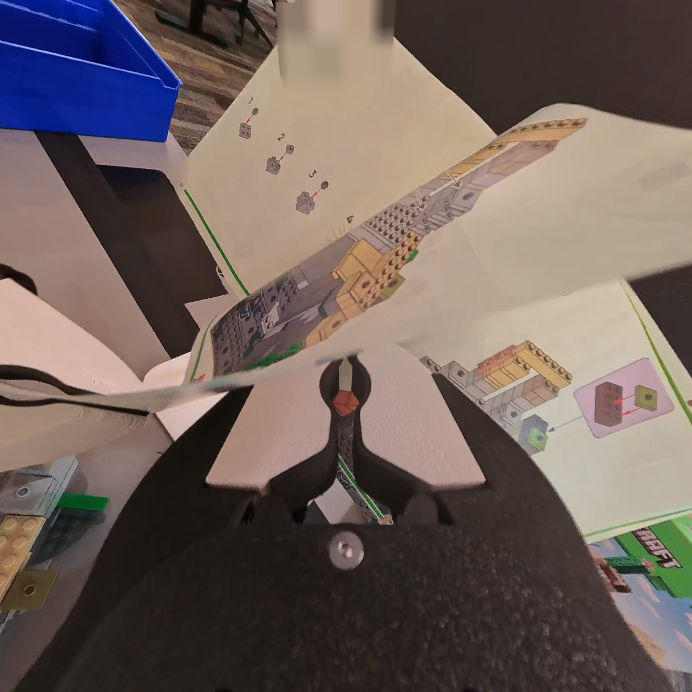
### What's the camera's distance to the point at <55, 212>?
approximately 35.3 cm

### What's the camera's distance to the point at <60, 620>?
approximately 20.6 cm

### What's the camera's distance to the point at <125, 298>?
approximately 34.5 cm

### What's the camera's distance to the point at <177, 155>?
approximately 51.8 cm

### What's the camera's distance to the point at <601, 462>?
approximately 15.5 cm

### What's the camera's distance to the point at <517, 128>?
approximately 15.4 cm

